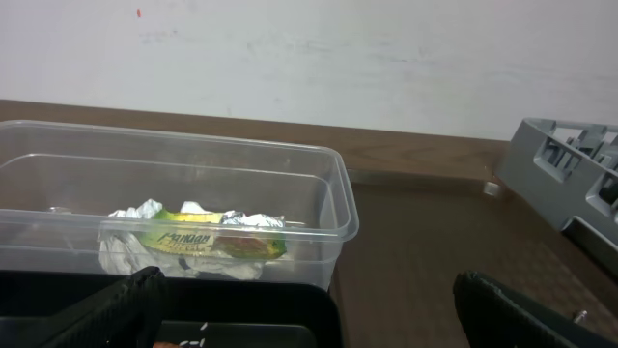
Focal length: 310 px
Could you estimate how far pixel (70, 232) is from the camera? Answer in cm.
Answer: 21 centimeters
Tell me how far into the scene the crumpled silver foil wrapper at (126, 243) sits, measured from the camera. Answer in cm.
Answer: 22 centimeters
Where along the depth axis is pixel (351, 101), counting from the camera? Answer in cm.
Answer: 62 centimeters
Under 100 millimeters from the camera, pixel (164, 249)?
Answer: no
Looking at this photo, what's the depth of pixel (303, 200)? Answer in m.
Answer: 0.35 meters
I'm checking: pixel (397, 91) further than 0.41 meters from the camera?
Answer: yes
